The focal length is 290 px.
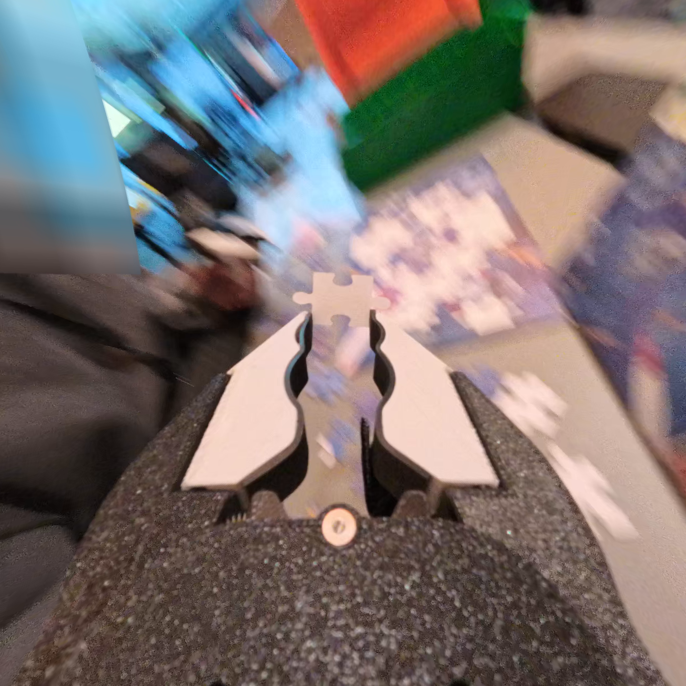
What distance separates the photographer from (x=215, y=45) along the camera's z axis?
10.888 feet

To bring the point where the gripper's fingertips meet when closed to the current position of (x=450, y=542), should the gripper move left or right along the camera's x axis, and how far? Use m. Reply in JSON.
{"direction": "right", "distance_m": 0.019}

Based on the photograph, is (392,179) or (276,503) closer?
(276,503)

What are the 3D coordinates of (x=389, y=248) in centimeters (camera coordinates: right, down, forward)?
(6.4, -13.0, 39.8)

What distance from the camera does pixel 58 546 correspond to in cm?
25.4

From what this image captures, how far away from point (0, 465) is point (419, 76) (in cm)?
79.0

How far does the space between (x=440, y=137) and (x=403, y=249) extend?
0.701ft

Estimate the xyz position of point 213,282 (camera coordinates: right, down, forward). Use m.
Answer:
(-0.185, -0.087, 0.411)

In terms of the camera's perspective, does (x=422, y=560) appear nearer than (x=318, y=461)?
Yes

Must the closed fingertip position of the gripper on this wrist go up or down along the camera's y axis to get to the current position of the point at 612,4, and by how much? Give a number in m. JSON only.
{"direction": "up", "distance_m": 1.021}

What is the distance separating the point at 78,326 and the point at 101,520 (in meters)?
0.421

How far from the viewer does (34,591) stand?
0.227 meters

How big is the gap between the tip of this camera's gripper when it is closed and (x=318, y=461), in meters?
0.172

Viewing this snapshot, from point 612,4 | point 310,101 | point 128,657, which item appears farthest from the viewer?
point 310,101

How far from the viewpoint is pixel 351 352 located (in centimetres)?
32.7

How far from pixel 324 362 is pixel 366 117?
1.772ft

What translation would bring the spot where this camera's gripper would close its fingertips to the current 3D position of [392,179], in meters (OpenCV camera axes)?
(0.088, -0.273, 0.354)

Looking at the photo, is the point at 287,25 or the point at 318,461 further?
the point at 287,25

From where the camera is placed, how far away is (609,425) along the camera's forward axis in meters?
0.179

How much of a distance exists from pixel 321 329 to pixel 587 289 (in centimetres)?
26.7

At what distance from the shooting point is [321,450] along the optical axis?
0.899ft

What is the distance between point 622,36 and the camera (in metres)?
0.403

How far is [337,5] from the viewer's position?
523 mm

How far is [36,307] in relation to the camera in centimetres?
33.2

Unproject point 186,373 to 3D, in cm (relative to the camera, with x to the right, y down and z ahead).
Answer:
(-24.0, 4.6, 44.2)

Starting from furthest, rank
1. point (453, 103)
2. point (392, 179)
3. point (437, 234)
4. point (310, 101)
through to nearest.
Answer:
point (310, 101), point (392, 179), point (453, 103), point (437, 234)

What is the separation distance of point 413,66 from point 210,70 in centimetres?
436.1
